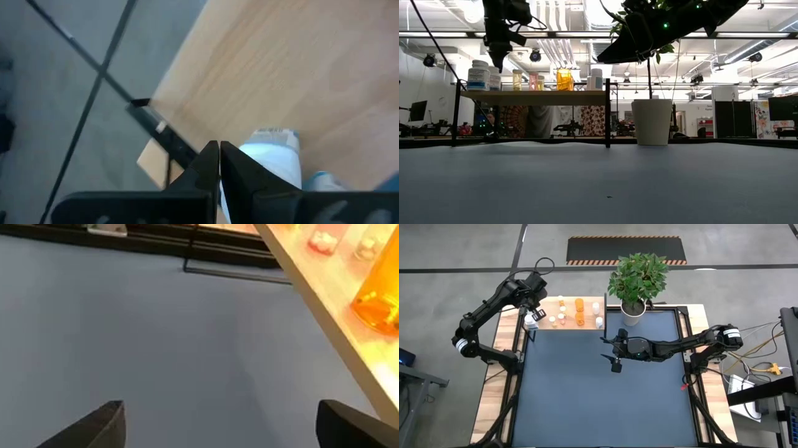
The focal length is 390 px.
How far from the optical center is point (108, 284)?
453 millimetres

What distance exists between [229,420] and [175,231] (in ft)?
1.026

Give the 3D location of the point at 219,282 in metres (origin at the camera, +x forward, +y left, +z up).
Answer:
(0.523, -0.025, 0.070)

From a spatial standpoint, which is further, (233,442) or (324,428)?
(233,442)

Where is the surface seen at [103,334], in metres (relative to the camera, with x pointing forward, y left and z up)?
(0.386, 0.094, 0.001)

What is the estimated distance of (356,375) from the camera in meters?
0.217

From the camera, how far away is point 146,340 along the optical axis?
0.397m

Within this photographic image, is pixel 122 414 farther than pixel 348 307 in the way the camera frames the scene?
No

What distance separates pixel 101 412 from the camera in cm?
9.7

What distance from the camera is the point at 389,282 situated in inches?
9.15

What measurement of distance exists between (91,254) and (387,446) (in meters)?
0.463

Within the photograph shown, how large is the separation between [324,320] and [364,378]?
0.050 meters

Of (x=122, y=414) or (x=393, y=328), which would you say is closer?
(x=122, y=414)

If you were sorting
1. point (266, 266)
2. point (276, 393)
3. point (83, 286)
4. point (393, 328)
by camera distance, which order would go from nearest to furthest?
point (393, 328), point (276, 393), point (83, 286), point (266, 266)

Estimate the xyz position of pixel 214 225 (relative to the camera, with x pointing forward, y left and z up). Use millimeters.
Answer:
(619, -24, 170)

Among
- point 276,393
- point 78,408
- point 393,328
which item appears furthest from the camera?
point 276,393

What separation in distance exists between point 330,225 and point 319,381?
0.580ft

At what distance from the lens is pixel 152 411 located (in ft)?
1.085

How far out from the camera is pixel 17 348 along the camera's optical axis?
342 mm

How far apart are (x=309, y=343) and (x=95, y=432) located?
42.0cm

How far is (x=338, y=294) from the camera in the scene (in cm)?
26.5

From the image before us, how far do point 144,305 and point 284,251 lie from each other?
19.0 cm

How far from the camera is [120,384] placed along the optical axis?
1.127ft
